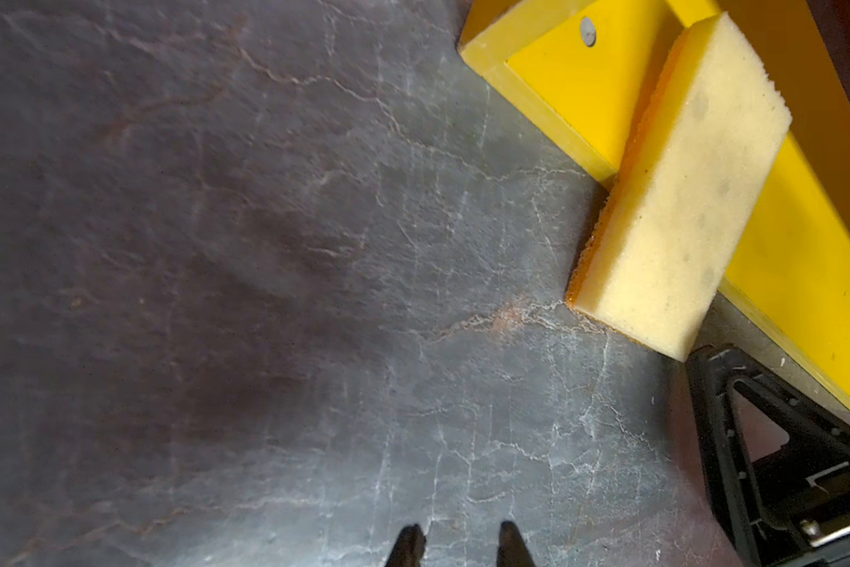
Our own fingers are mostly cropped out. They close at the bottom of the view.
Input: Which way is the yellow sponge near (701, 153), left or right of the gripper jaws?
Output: Right, judging by the image.
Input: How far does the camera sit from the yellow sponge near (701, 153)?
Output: I'd estimate 0.171 m.
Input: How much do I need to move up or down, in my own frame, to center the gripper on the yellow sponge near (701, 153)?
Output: Should be 0.062 m up.
